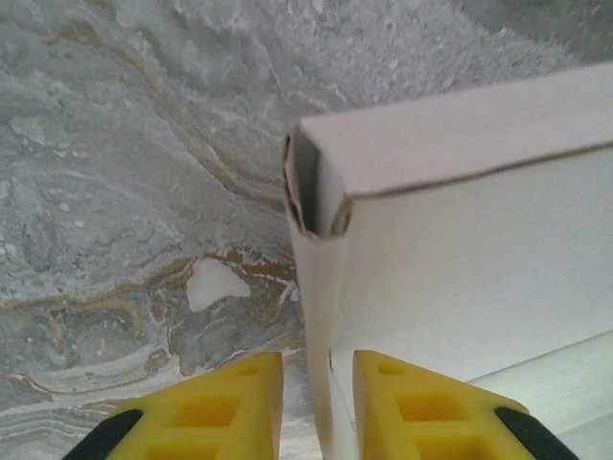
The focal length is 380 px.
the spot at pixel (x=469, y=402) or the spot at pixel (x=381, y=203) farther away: The spot at pixel (x=381, y=203)
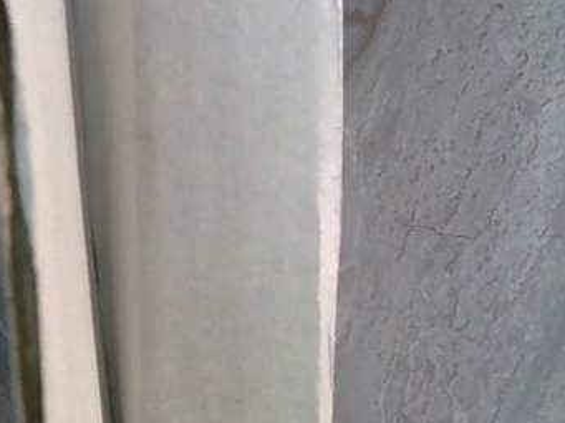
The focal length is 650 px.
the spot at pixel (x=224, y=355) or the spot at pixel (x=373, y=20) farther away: The spot at pixel (x=373, y=20)
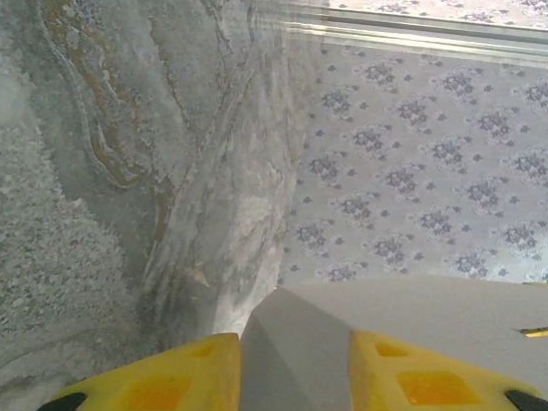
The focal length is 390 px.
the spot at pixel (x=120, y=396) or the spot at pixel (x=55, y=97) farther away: The spot at pixel (x=55, y=97)
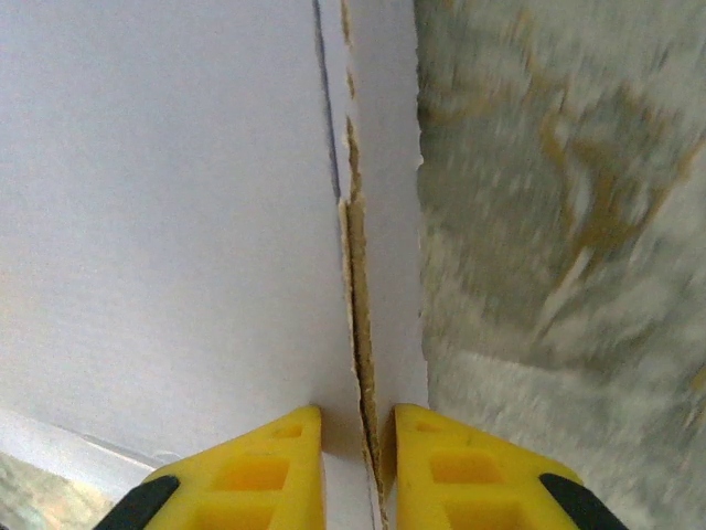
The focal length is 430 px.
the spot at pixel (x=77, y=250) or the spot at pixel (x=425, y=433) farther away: The spot at pixel (x=77, y=250)
